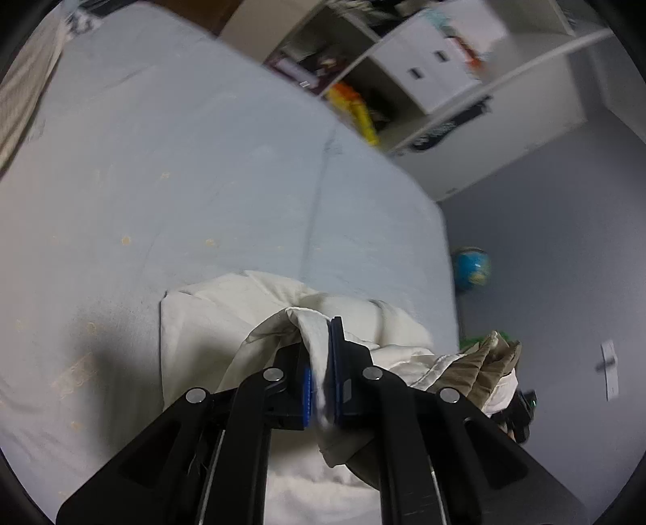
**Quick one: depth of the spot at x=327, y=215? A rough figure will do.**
The distance between the lens and the spot at x=327, y=215 is 48 centimeters.

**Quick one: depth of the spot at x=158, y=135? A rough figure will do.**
The distance between the lens and the spot at x=158, y=135 is 29 centimeters.

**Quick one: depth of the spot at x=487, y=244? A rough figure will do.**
The distance between the lens and the spot at x=487, y=244 is 168 centimeters.

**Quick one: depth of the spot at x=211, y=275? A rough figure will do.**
The distance between the lens and the spot at x=211, y=275 is 29 centimeters.

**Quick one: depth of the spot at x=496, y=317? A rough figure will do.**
The distance between the lens and the spot at x=496, y=317 is 142 centimeters.

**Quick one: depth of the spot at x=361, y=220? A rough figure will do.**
The distance between the lens and the spot at x=361, y=220 is 56 centimeters.

